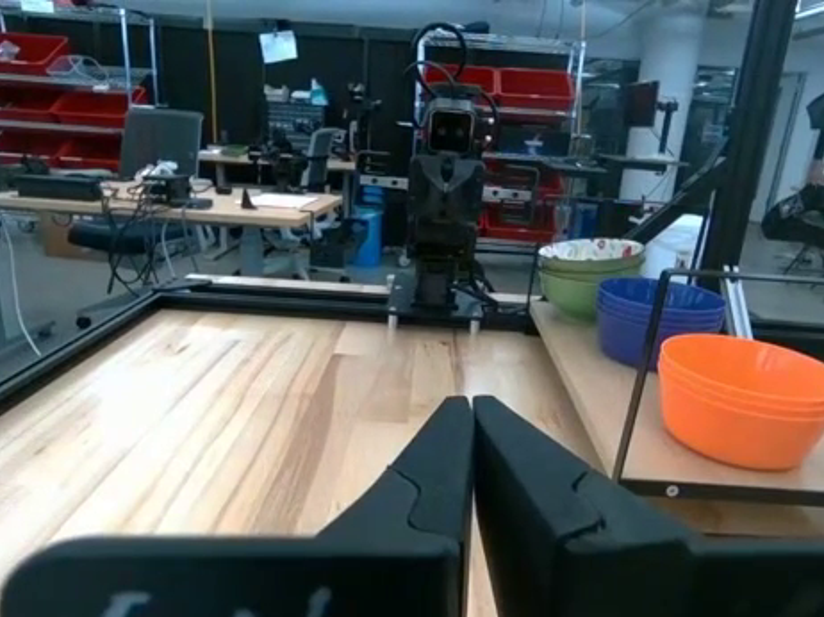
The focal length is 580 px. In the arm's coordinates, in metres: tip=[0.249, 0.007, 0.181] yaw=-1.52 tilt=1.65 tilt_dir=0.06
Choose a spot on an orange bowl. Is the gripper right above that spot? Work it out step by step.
Orange bowl: pixel (748, 439)
Spot straight below the gripper: below the image
Offset right in the image ≈ 0.212 m
Offset up in the image ≈ 0.244 m
Image right, in the arm's axes = (cos(yaw), sin(yaw)) = (cos(-1.52), sin(-1.52)) = (0.051, -0.999)
Image up, in the arm's axes = (-sin(yaw), cos(yaw)) = (0.999, 0.051)
Move = offset right × image right + offset up × image up = 0.212 × (0.051, -0.999) + 0.244 × (0.999, 0.051) = (0.255, -0.199) m
Goal = tip + move = (0.249, 0.007) + (0.255, -0.199) = (0.504, -0.192) m
Length of the move = √(0.255² + (-0.199)²) = 0.323 m
Lined up (within 0.02 m)? 0.323 ≥ 0.02, so no
